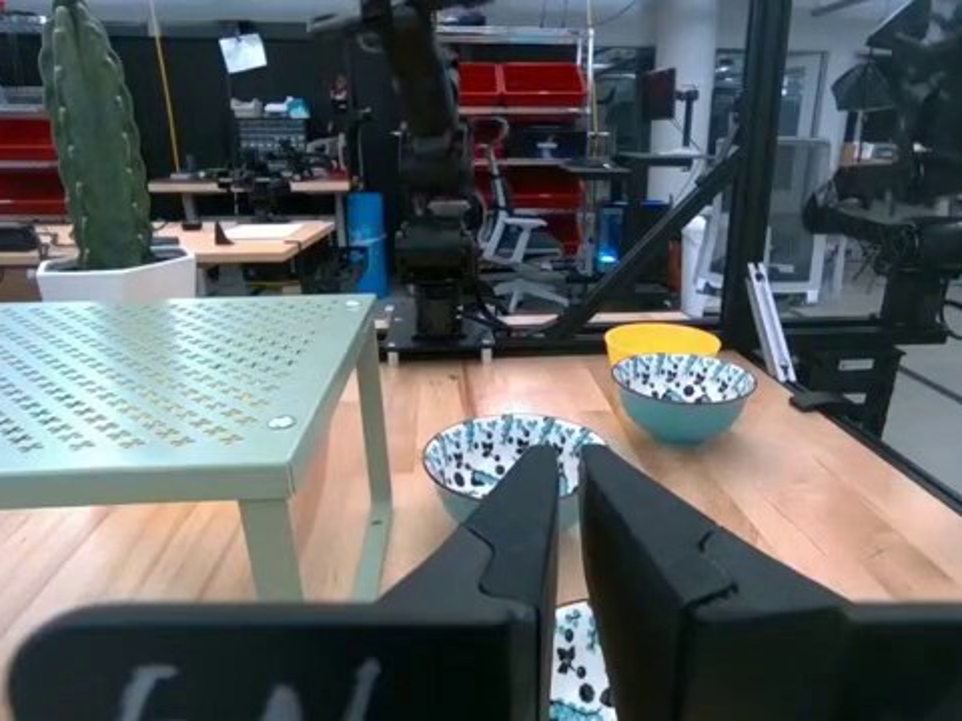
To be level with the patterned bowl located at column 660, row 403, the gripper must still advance 364 mm.
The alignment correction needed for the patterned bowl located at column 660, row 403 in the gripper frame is 102 mm right and 142 mm down.
